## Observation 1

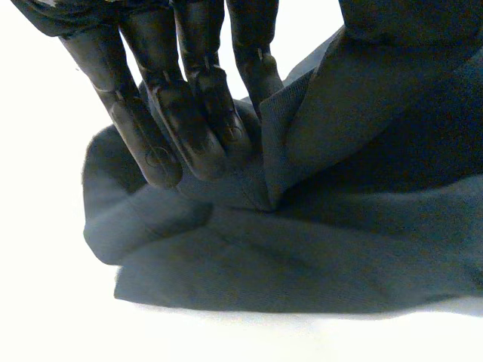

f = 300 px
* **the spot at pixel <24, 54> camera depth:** 445 millimeters.
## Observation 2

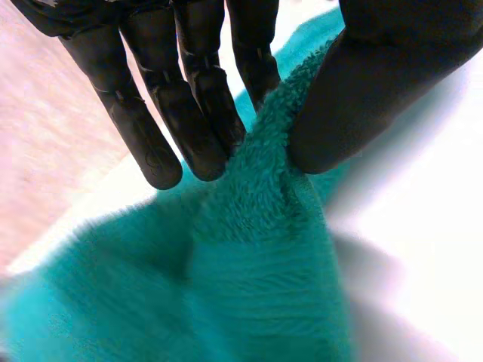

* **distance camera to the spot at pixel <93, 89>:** 598 millimeters.
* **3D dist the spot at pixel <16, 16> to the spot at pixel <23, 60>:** 75 millimeters.
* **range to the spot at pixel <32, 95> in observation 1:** 453 millimeters.
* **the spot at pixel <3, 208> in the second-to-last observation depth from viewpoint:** 430 millimeters.
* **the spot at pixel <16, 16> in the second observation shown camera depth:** 519 millimeters.
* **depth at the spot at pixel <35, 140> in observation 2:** 549 millimeters.
